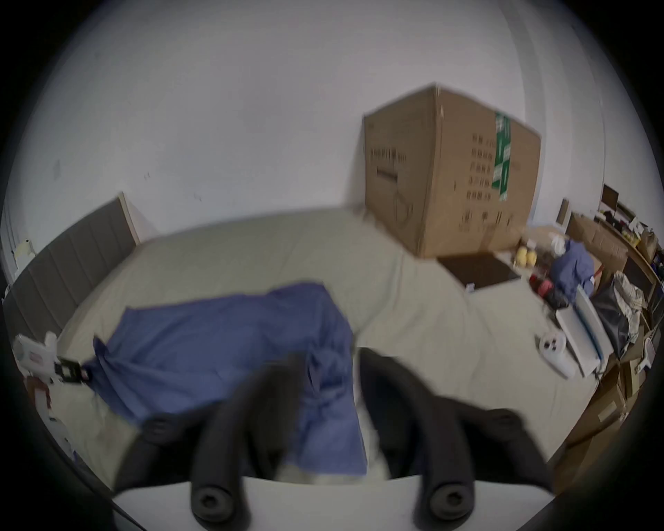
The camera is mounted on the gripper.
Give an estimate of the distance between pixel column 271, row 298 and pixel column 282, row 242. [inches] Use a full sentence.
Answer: In the real scene, pixel column 271, row 298 and pixel column 282, row 242 are separated by 11.8 in, point to point.
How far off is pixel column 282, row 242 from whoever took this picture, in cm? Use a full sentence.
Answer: In this image, the depth of pixel column 282, row 242 is roughly 67.1 cm.
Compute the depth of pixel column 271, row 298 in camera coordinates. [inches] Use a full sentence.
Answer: The camera is separated from pixel column 271, row 298 by 16.4 in.
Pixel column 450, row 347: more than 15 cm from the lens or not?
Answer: Yes
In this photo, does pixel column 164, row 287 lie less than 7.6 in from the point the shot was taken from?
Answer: No
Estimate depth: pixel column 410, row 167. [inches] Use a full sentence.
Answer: The camera sees pixel column 410, row 167 at a depth of 19.1 in.
